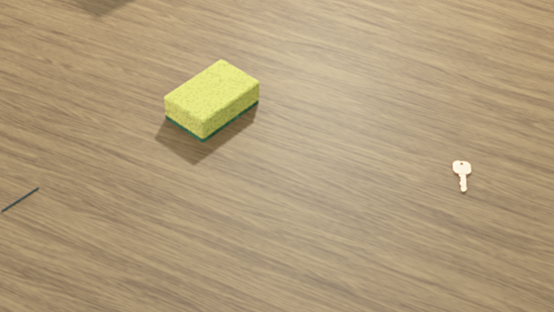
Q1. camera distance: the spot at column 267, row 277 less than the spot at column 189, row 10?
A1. Yes.

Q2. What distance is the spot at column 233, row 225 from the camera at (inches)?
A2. The spot at column 233, row 225 is at a depth of 43.7 in.

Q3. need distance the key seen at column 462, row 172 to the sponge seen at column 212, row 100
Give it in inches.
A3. The key seen at column 462, row 172 and the sponge seen at column 212, row 100 sit about 12.2 in from each other.

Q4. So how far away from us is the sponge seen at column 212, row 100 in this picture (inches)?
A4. The sponge seen at column 212, row 100 lies at roughly 47.4 in from the camera.

